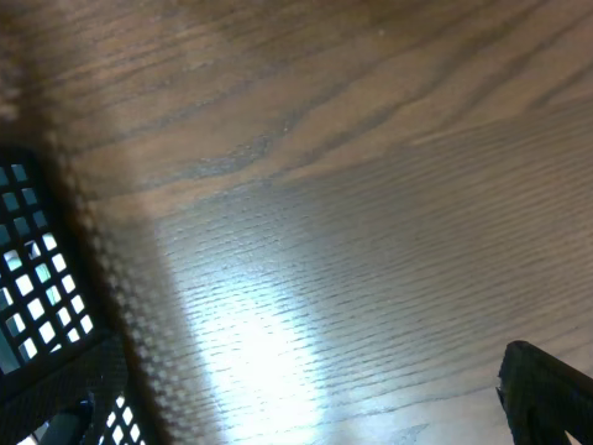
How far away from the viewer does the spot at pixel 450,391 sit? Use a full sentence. The range from the camera to the spot at pixel 450,391 is 0.256 meters.
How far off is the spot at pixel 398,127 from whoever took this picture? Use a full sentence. Measured from the camera, the spot at pixel 398,127 is 0.216 meters away.
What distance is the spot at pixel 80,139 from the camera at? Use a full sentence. Measured from the camera, the spot at pixel 80,139 is 0.222 meters away.
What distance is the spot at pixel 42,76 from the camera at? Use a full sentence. The picture puts the spot at pixel 42,76 at a depth of 0.214 meters.
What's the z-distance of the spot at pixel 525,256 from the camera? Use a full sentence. Looking through the camera, the spot at pixel 525,256 is about 0.233 meters away.
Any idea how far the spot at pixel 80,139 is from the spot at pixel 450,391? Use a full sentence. The vector from the spot at pixel 80,139 to the spot at pixel 450,391 has a length of 0.270 meters.
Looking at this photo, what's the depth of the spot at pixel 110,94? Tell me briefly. The depth of the spot at pixel 110,94 is 0.215 meters.
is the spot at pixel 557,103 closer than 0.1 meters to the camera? No
